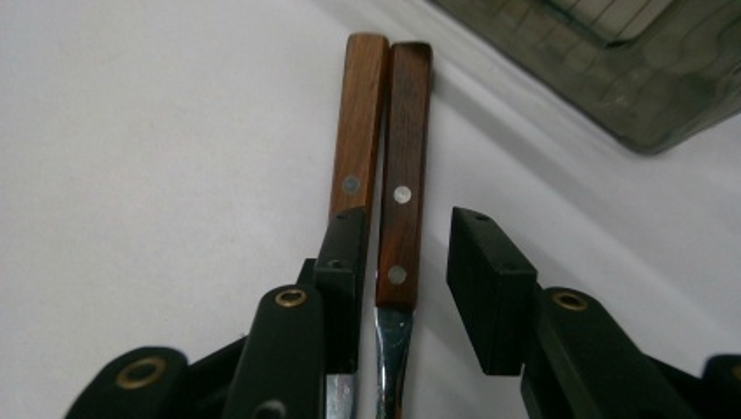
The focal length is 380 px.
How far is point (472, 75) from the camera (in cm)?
14.6
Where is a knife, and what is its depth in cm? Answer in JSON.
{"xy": [409, 61], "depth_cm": 12.8}
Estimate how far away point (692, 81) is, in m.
0.101
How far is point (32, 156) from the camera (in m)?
0.149
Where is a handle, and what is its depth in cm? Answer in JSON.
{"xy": [366, 56], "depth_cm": 13.0}
